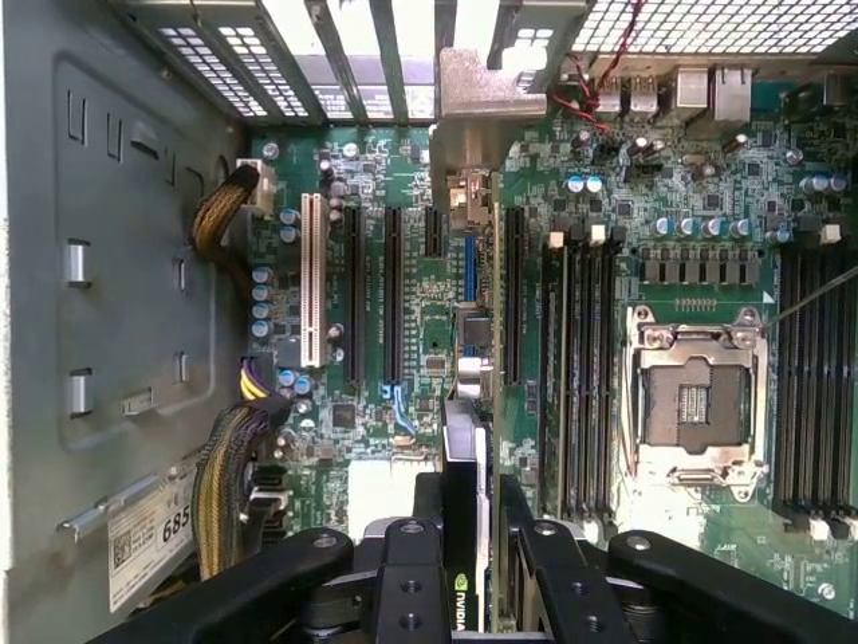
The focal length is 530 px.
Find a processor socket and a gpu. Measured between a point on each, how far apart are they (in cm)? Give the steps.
Processor socket: at (691, 404), depth ≈ 27.4 cm
Gpu: at (465, 444), depth ≈ 14.4 cm
Offset across the image ≈ 12.7 cm
Depth offset = 27.4 − 14.4 = 13.0 cm
Total distance = √(offset across the image² + depth offset²) = √(12.7² + 13.0²) = 18.2 cm
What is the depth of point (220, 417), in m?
0.202
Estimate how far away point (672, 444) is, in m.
0.274
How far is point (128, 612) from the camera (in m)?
0.185
